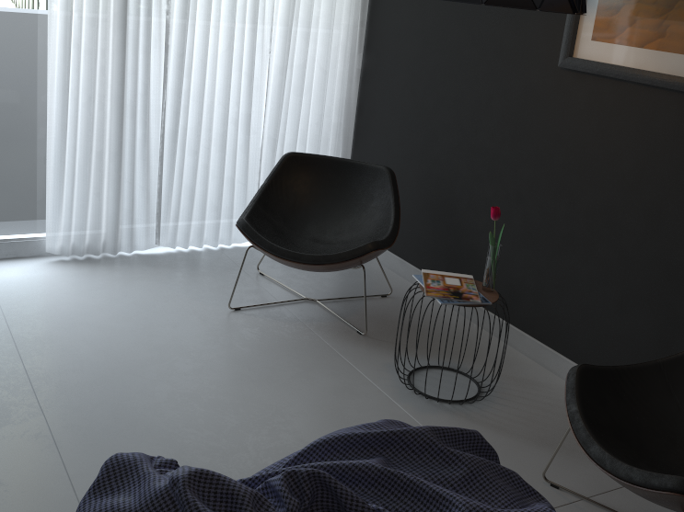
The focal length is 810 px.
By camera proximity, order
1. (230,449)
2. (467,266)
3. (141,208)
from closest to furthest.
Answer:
1. (230,449)
2. (467,266)
3. (141,208)

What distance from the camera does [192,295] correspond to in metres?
4.09

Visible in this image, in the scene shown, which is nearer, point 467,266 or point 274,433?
point 274,433

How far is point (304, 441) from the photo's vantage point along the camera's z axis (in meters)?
2.96

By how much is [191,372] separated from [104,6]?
1959 mm

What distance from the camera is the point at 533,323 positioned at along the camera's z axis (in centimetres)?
382

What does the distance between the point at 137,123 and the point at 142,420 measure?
1938mm

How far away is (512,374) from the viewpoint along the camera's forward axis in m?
3.67

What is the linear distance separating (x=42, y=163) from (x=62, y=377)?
1.52 m

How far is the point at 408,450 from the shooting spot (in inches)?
72.7

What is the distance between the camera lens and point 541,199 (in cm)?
370

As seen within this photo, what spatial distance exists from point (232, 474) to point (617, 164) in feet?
6.36

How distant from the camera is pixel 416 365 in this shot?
143 inches

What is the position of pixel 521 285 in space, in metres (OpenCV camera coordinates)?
(0.84, 0.14, 3.86)

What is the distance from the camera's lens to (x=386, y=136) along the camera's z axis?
15.5 ft

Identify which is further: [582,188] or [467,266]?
[467,266]

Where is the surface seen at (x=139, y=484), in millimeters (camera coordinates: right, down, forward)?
(-403, 454, 1633)

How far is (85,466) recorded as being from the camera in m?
2.66

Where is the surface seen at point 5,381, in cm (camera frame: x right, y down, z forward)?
(-128, 48, 310)

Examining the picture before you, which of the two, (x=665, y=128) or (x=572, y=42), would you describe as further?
(x=572, y=42)

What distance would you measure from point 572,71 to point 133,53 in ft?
7.24

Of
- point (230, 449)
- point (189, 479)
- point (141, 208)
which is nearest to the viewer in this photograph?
point (189, 479)

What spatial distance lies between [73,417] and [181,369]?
54cm
